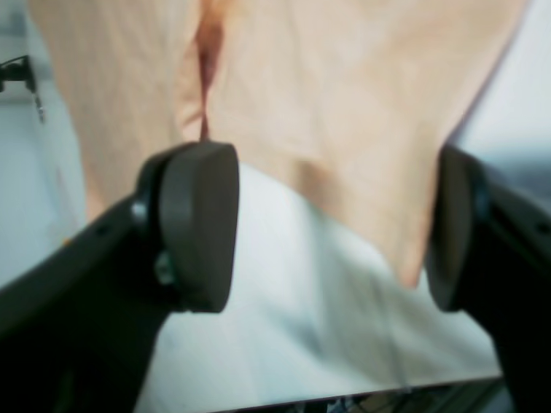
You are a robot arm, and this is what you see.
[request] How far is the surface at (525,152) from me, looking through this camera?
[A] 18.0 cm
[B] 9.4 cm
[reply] [B] 9.4 cm
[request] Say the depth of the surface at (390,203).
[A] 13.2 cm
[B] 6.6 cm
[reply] [A] 13.2 cm
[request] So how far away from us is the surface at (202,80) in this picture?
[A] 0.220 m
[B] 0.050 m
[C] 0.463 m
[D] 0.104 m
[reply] [A] 0.220 m
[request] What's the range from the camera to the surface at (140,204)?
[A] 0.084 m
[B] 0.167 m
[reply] [A] 0.084 m
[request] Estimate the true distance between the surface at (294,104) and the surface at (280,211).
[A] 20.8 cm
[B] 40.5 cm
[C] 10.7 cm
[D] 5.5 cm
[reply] [D] 5.5 cm
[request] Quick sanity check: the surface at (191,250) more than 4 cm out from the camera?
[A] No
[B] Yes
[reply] [B] Yes
